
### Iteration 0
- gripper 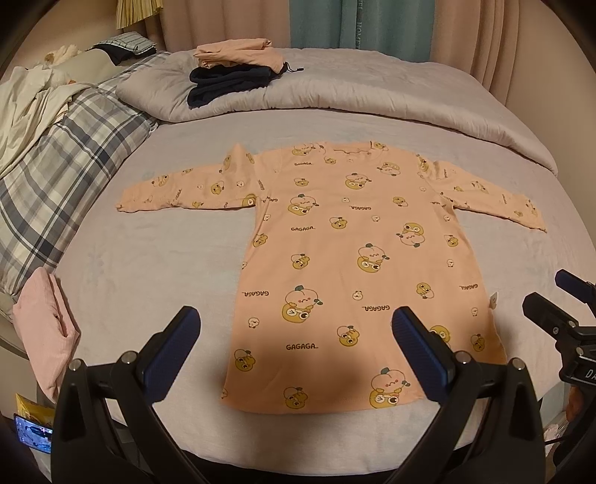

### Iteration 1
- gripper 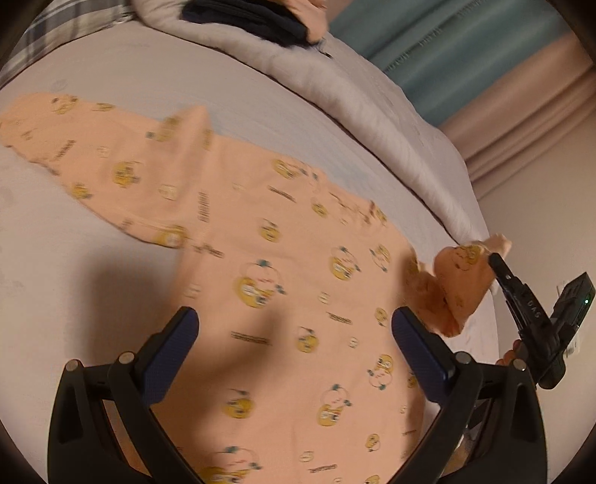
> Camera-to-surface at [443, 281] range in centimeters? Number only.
27.7
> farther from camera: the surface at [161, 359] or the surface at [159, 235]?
surface at [159, 235]
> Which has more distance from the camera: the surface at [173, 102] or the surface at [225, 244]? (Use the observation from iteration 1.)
surface at [173, 102]
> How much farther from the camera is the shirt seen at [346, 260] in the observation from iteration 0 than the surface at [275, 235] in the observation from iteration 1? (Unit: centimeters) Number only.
7.6
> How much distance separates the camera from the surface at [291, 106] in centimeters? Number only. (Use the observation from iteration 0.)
54.5
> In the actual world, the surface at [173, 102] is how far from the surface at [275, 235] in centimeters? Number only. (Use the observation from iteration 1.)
20.4
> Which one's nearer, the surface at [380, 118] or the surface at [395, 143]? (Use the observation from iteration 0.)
surface at [395, 143]
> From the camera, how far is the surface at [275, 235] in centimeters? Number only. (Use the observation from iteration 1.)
20.3
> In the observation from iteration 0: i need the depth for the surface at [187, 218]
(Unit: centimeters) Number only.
34.2
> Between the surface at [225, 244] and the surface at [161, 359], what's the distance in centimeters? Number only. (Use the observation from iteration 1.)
11.2
